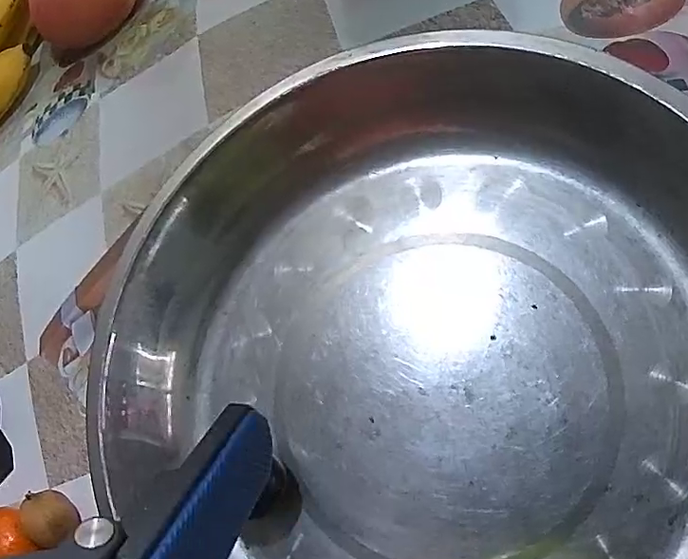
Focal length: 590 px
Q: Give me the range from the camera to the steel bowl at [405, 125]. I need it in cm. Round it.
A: 20 centimetres
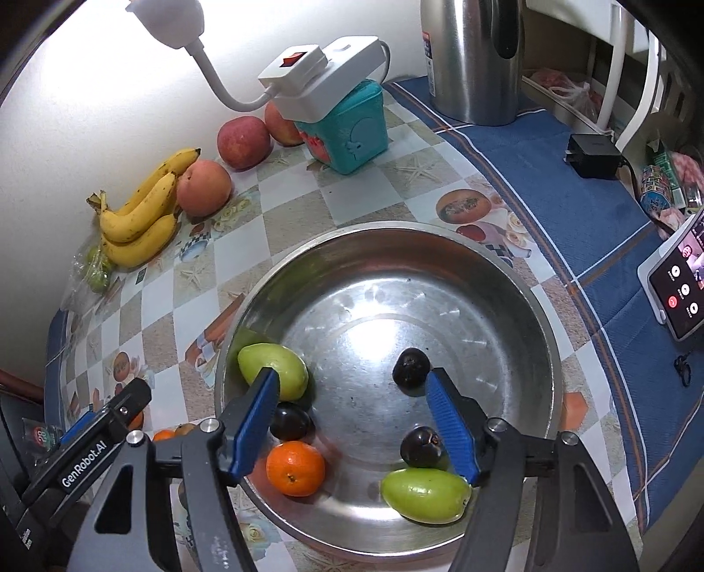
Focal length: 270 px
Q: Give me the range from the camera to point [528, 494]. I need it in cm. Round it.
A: 13 centimetres
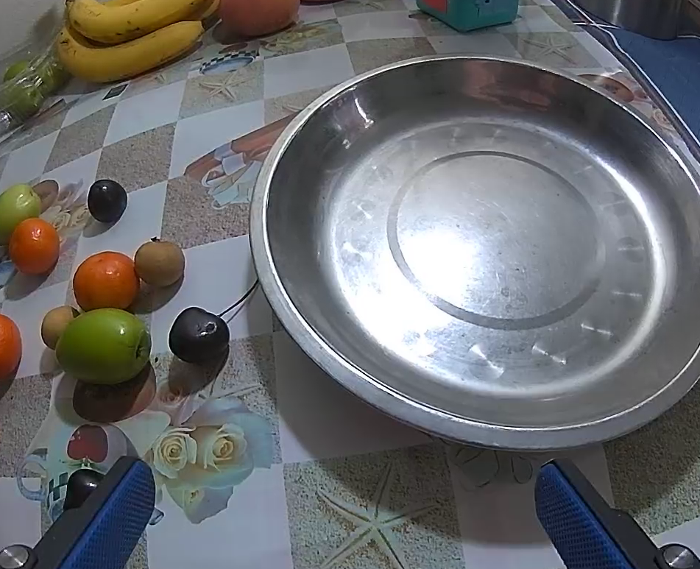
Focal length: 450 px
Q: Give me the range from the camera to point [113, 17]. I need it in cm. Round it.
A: 33 centimetres
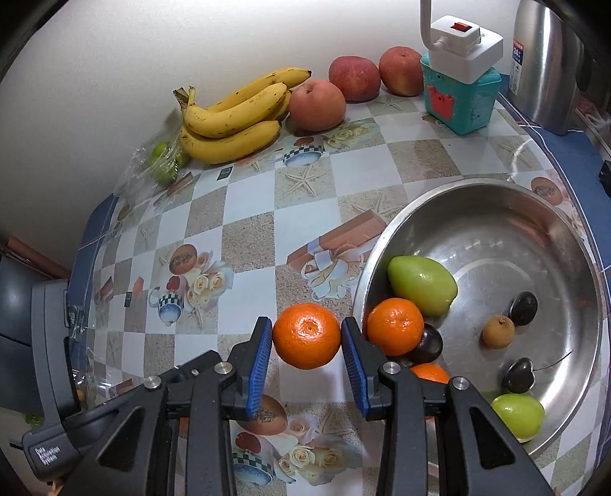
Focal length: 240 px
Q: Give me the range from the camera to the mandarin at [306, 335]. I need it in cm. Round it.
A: 11 centimetres
